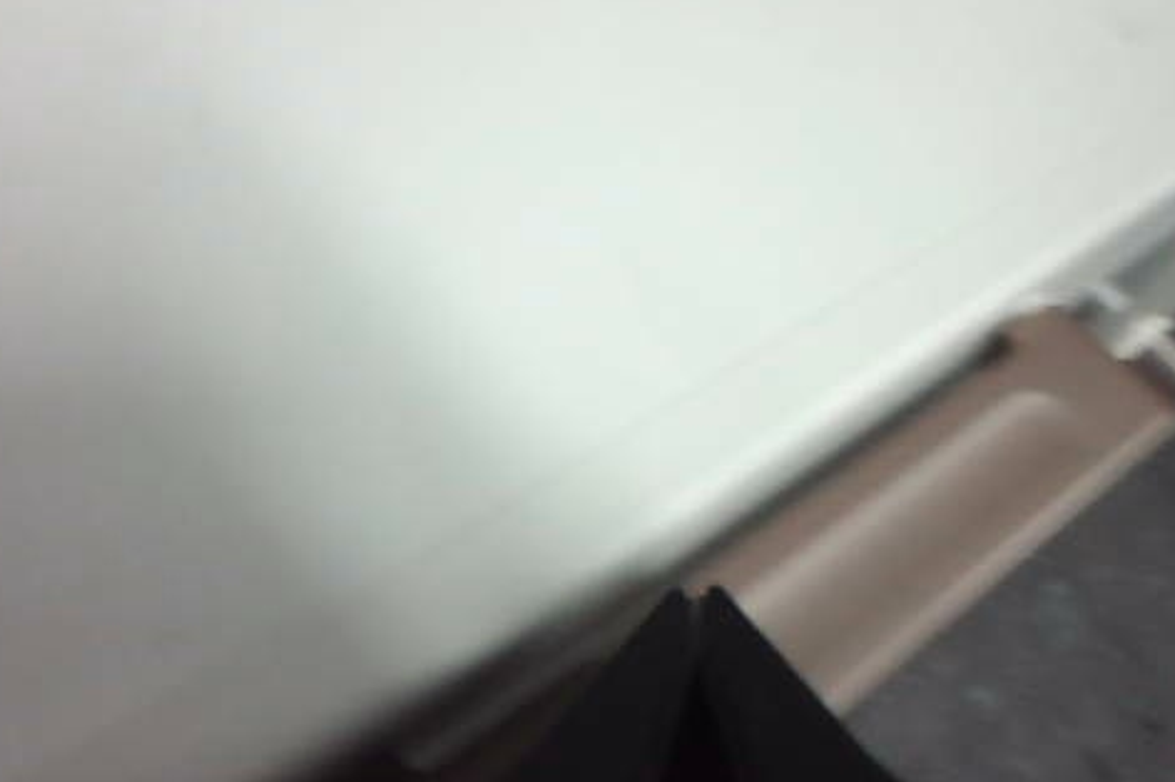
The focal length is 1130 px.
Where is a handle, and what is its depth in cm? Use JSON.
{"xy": [954, 499], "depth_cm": 15.7}
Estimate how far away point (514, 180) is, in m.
0.16
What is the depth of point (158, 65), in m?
0.16
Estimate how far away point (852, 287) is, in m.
0.16
